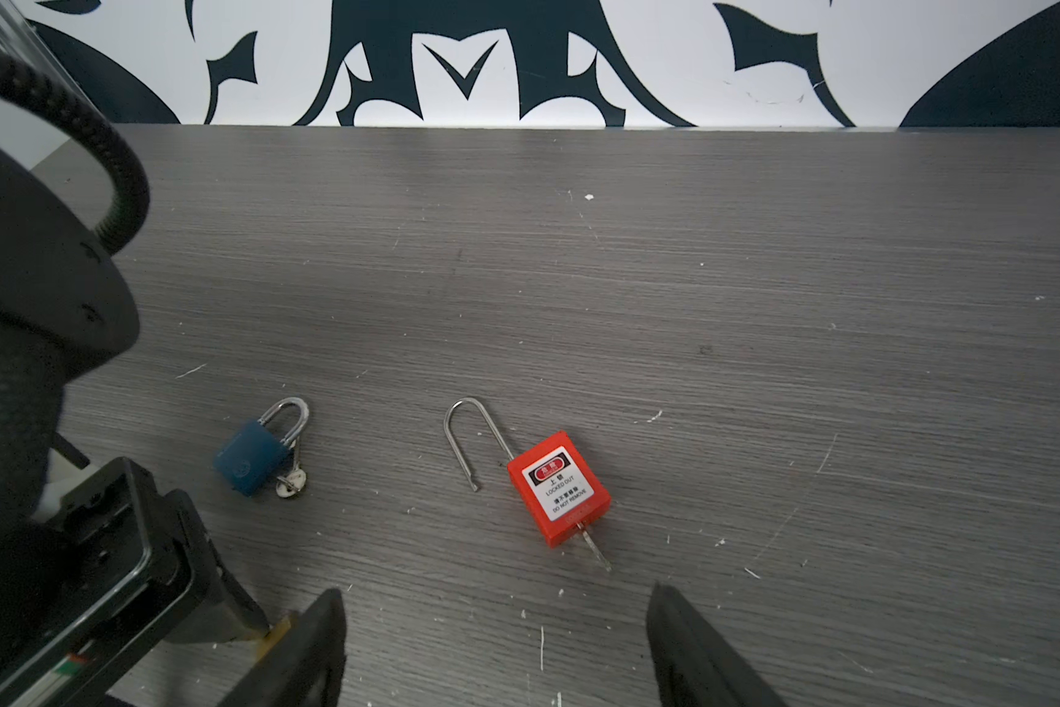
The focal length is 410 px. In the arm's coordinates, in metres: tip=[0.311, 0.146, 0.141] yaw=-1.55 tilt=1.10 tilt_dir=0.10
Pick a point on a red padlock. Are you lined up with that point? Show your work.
Red padlock: at (559, 488)
Spot straight below the gripper: (539, 651)
Error right in the image ≈ 0.015 m
Error up in the image ≈ 0.067 m
Image right, in the arm's axes = (cos(yaw), sin(yaw)) = (cos(-1.55), sin(-1.55)) = (0.021, -1.000)
Image up, in the arm's axes = (-sin(yaw), cos(yaw)) = (1.000, 0.021)
Move = error right × image right + error up × image up = 0.015 × (0.021, -1.000) + 0.067 × (1.000, 0.021) = (0.067, -0.014) m
Goal = tip + move = (0.311, 0.146) + (0.067, -0.014) = (0.378, 0.132) m
Length of the move = √(0.067² + (-0.014)²) = 0.068 m
Lined up (within 0.02 m)? 0.068 ≥ 0.02, so no
